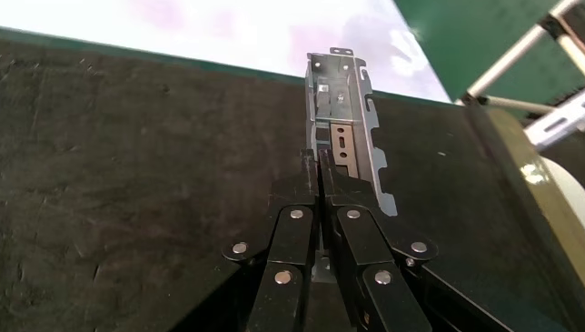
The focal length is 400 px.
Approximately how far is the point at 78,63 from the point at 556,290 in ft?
1.118

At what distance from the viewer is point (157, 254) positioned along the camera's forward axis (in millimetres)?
185

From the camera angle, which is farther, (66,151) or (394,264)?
(66,151)

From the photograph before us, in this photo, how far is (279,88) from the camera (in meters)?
0.278

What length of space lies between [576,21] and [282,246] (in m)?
1.108

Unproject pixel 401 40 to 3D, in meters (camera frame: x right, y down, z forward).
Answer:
(0.187, -0.216, 0.675)

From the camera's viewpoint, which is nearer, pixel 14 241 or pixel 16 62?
pixel 14 241

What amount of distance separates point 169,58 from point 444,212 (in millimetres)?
213

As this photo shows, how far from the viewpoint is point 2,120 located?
0.618 feet

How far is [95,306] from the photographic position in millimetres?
164

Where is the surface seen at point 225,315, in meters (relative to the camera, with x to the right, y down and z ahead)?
(-0.016, 0.037, 0.097)

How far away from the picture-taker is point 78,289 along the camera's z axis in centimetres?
16.5

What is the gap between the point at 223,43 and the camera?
49.6cm

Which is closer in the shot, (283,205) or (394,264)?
(394,264)

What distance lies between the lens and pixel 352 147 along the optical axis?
17.8 centimetres

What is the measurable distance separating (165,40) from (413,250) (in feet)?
1.414

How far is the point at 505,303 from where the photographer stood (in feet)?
0.280

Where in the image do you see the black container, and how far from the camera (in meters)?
(89, 174), 0.192 meters
